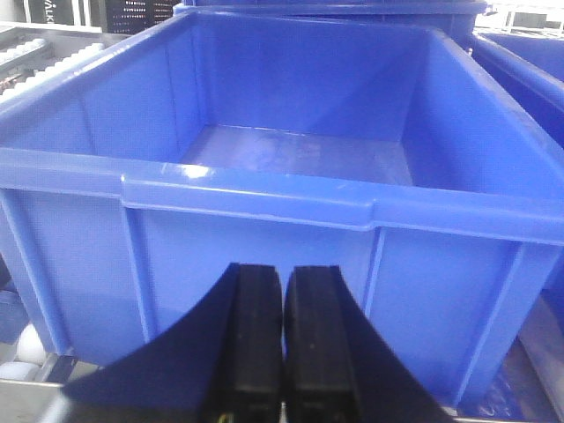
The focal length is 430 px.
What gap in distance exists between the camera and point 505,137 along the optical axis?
30.5 cm

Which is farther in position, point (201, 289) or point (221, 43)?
point (221, 43)

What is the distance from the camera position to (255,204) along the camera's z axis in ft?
0.678

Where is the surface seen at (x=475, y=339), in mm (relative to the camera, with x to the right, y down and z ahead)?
(119, 86, 255)

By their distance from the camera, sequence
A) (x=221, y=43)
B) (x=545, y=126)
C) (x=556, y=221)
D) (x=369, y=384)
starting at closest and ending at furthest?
(x=369, y=384), (x=556, y=221), (x=545, y=126), (x=221, y=43)

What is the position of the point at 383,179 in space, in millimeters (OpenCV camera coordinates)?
(147, -16, 567)

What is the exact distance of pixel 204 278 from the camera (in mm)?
261

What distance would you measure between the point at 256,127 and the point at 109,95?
0.316 meters

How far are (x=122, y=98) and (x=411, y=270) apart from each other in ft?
1.008

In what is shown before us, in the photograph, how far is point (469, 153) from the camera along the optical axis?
0.374 meters

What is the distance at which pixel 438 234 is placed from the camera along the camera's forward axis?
8.63 inches

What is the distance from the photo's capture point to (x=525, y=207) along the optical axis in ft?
0.662

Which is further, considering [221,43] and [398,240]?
[221,43]

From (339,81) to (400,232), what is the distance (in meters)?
0.450

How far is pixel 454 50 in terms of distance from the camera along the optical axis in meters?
0.474

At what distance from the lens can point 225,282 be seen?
0.349 feet

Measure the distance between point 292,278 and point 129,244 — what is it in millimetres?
158

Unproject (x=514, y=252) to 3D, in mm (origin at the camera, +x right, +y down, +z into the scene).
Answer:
(120, 30, 217)

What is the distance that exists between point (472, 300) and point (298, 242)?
0.103 meters

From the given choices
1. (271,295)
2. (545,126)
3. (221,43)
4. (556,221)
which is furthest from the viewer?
(221,43)

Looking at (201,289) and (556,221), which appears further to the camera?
(201,289)

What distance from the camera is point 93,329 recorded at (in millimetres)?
303

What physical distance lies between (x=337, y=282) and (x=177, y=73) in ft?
1.628
